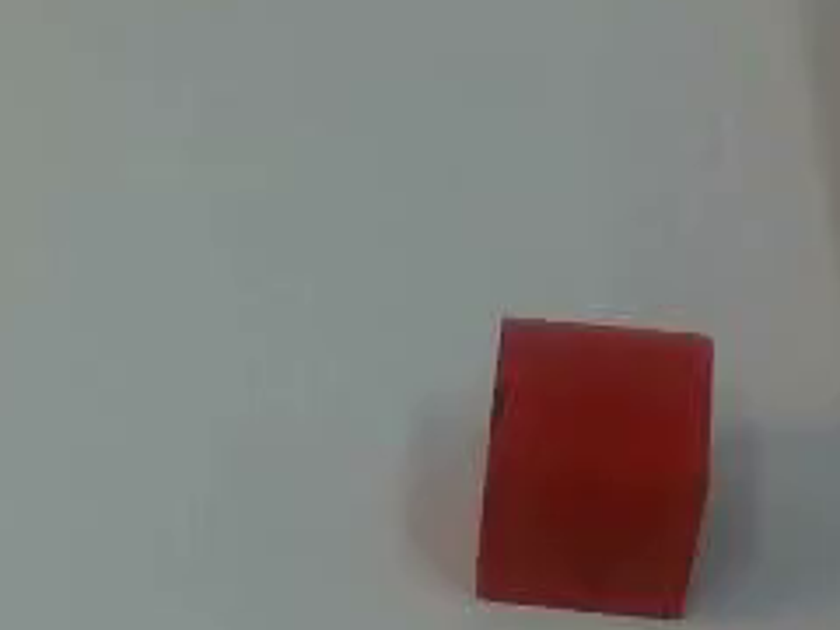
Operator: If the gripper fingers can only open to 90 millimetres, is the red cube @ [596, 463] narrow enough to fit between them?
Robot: yes
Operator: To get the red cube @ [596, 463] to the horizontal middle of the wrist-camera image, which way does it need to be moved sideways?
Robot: left
